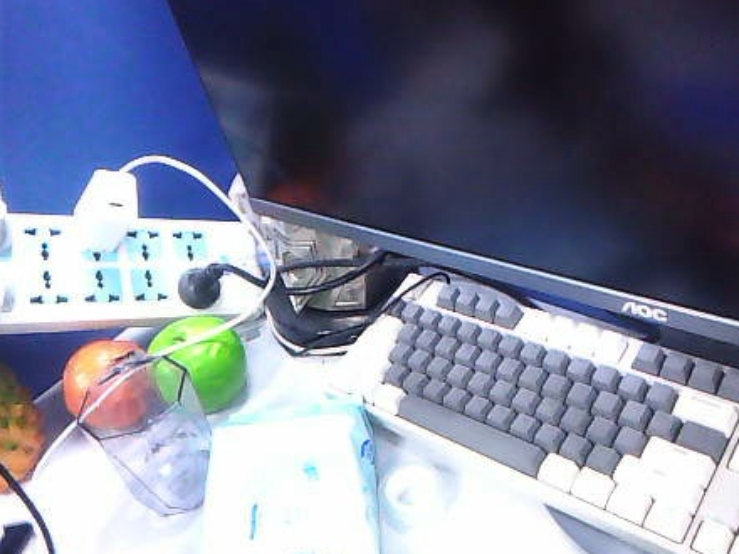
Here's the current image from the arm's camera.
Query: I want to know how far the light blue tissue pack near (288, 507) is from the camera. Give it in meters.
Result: The depth is 0.519 m.
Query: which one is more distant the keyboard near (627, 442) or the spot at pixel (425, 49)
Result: The keyboard near (627, 442) is more distant.
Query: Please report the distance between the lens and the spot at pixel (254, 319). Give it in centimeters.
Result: Around 74.7 cm.
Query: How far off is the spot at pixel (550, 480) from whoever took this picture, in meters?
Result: Its depth is about 0.494 m.
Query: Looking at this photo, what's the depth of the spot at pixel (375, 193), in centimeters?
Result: 47.2 cm.
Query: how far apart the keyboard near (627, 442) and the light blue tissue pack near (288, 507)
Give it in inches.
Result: About 9.0 in, straight-line.
